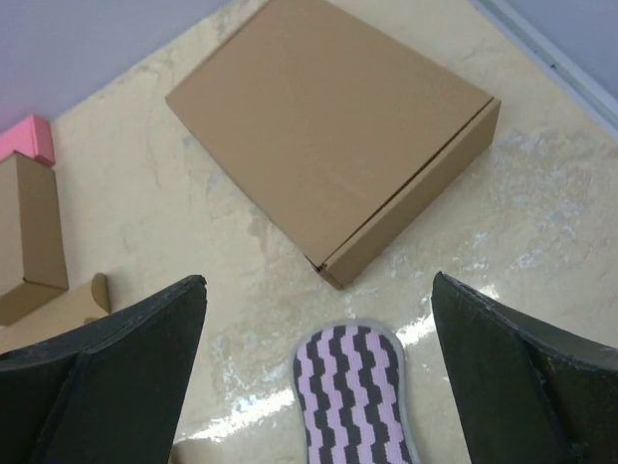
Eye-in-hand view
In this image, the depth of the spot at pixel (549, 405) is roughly 0.071 meters.
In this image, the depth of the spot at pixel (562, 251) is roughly 0.289 meters.
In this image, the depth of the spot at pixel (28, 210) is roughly 0.447 meters.
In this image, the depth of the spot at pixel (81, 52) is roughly 0.506 meters.
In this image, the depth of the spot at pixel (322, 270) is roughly 0.284 meters.
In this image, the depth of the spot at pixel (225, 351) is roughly 0.353 meters.
